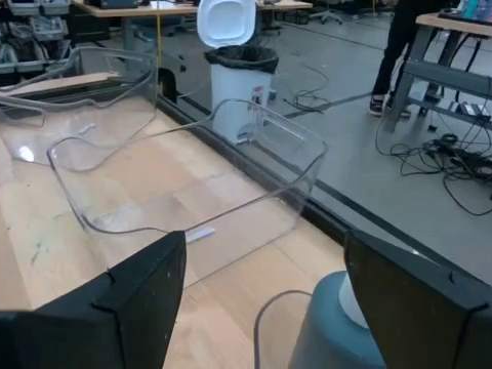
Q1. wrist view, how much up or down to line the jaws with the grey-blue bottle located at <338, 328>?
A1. Down: 5.3 cm.

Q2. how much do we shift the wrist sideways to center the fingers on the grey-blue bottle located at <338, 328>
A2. Right: 3.6 cm.

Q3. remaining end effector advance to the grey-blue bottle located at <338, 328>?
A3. Roughly 1.7 cm.

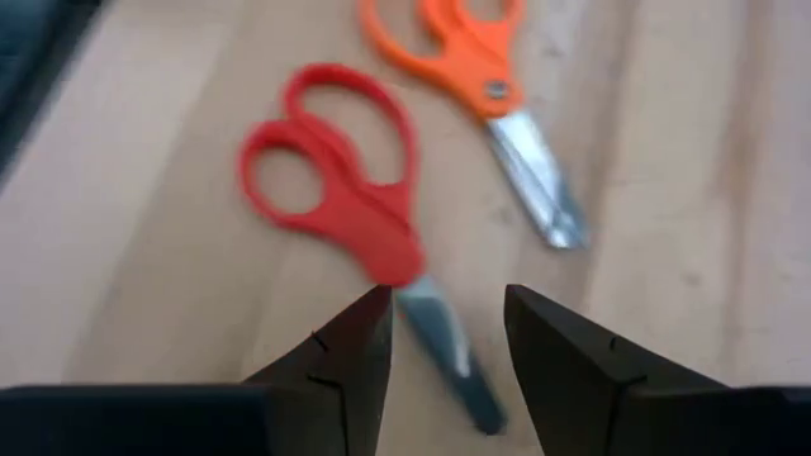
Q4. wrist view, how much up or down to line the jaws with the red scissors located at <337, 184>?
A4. Up: 2.5 cm.

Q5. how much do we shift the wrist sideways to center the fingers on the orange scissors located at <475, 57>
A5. Right: 1.3 cm.

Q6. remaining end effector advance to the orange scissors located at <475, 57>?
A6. Roughly 5.7 cm.

